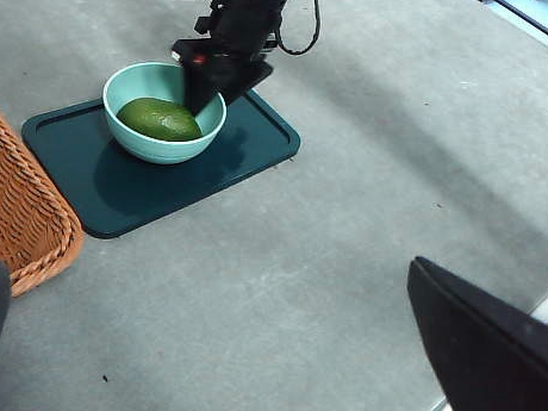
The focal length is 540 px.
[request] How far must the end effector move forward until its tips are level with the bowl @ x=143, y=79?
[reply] The bowl @ x=143, y=79 is 17.1 in ahead.
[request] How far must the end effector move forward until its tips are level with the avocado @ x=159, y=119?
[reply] The avocado @ x=159, y=119 is 15.2 in ahead.
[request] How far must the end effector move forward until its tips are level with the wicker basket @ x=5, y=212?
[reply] The wicker basket @ x=5, y=212 is 11.4 in ahead.
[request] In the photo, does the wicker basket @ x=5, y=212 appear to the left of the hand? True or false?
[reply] true
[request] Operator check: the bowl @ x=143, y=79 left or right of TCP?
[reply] left
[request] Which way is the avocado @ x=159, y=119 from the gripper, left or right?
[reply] Left, I think.
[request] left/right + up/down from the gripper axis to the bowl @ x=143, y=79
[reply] To center the bowl @ x=143, y=79 on the tool axis, the gripper moves 2.8 in to the left and 2.3 in down.
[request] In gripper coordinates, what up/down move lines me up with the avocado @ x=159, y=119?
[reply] The up/down move of the end effector in its own frame that lines it up with the avocado @ x=159, y=119 is 3.4 in down.
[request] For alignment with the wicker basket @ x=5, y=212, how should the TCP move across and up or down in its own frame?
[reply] You'd move 6.6 in to the left and 5.3 in down.
